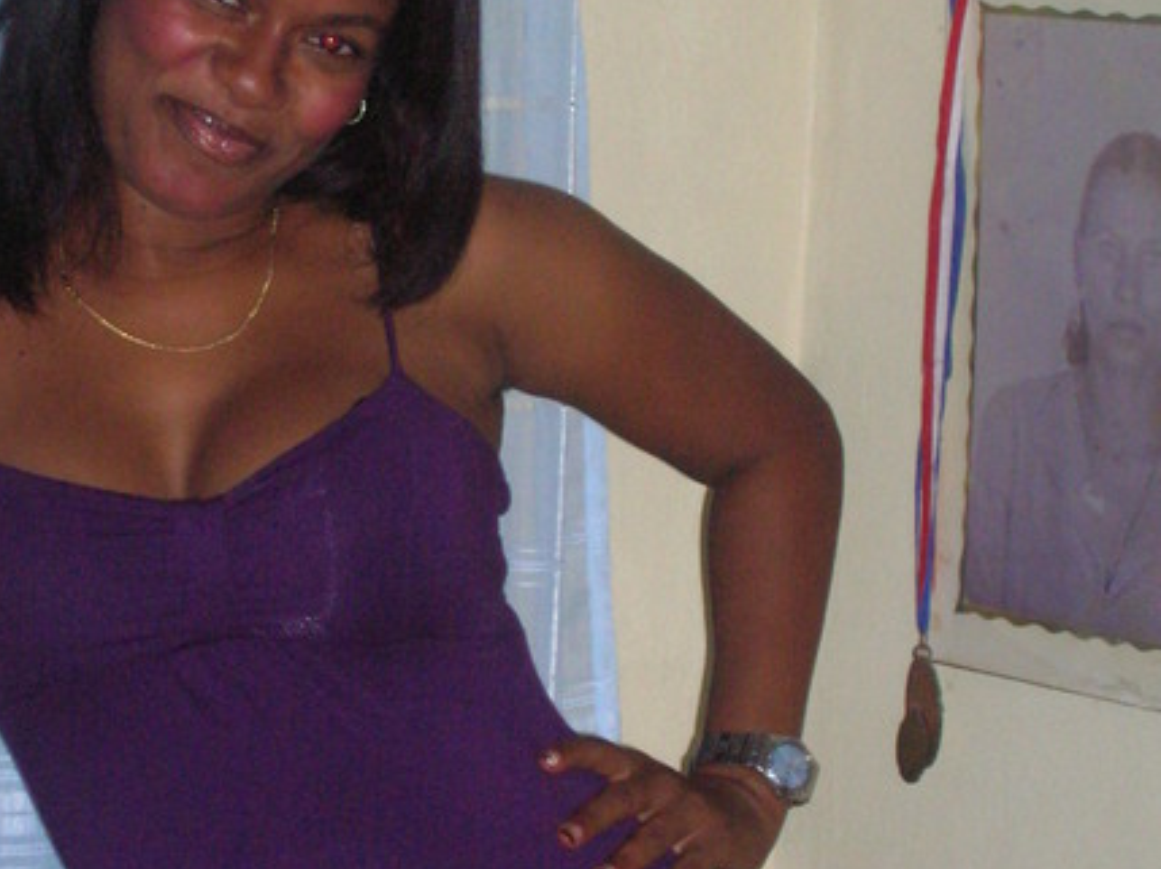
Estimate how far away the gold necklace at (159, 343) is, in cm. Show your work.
Edge pixels: (60, 286), (281, 218)
True size ≈ 11.1 cm
Apparent size = √((281 - 60)² + (286 - 218)²) = 231 px
Focal length ≈ 4870 px
Depth = focal length × true size / apparent size = 4870 × 11.1 / 231 = 234.0 cm
